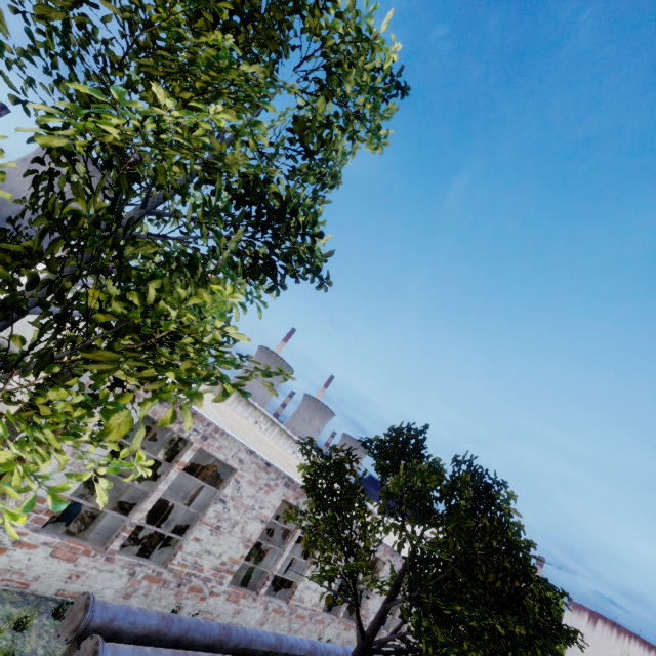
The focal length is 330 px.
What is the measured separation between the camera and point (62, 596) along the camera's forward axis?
7738 mm

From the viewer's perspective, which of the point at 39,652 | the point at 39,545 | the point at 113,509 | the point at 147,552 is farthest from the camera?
the point at 113,509

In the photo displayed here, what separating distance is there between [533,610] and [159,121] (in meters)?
10.3

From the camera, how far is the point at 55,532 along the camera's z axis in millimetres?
7609

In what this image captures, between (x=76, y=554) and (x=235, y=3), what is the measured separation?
439 inches

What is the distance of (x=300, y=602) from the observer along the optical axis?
13.6m

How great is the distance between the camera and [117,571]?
8.49 meters

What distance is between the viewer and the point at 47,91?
322 centimetres

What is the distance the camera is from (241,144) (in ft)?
19.1

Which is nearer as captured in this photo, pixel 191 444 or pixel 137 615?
pixel 137 615

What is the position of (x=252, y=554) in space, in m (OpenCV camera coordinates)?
(-2.90, 8.69, 12.62)

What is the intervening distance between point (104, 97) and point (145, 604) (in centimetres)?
1200

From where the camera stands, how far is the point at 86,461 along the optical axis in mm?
7672

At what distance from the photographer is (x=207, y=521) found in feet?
33.0

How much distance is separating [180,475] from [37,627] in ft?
49.1

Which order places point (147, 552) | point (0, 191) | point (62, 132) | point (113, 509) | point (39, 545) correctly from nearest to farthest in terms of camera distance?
point (62, 132) → point (0, 191) → point (39, 545) → point (147, 552) → point (113, 509)

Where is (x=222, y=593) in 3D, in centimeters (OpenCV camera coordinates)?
(-348, 880, 1085)

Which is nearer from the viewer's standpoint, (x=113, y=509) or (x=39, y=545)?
(x=39, y=545)

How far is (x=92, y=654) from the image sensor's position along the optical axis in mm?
5438

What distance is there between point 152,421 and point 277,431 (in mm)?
21231

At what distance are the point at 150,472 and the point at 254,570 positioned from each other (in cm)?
1246

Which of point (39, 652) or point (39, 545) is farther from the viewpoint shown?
point (39, 545)

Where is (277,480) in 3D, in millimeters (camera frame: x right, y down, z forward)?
(-1812, 5435, 11711)
